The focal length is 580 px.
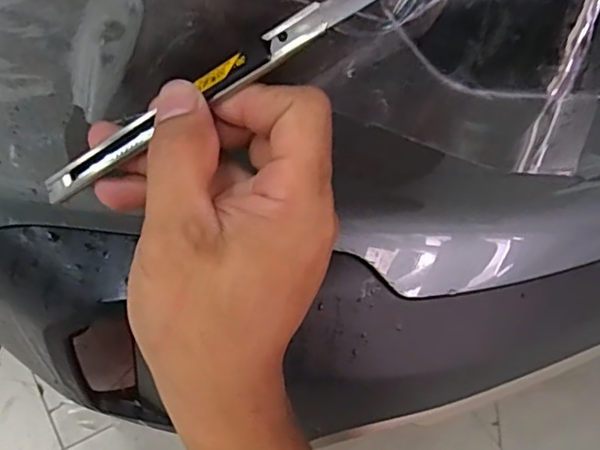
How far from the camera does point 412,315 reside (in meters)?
0.356

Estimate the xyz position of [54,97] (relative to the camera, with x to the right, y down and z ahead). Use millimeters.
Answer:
(-106, -54, 245)

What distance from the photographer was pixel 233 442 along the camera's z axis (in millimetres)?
196

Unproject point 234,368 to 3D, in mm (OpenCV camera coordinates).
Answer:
(-23, 49, 189)

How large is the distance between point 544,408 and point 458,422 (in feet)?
0.460

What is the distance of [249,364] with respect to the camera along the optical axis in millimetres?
190

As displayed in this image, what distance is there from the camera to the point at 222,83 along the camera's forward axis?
205 mm

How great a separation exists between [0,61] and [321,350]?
22.9 centimetres

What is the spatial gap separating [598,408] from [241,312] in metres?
0.941

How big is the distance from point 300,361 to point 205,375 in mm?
162

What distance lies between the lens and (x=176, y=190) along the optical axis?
0.185 meters

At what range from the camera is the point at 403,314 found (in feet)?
1.154

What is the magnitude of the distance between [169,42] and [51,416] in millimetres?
801

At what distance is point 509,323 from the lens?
0.413m

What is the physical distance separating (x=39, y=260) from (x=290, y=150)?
0.644ft

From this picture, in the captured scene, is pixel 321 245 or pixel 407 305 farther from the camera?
pixel 407 305

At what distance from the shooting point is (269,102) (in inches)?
7.91

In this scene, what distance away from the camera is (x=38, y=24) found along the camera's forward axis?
205 millimetres

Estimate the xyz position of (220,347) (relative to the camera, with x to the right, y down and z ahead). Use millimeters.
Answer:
(-27, 41, 187)
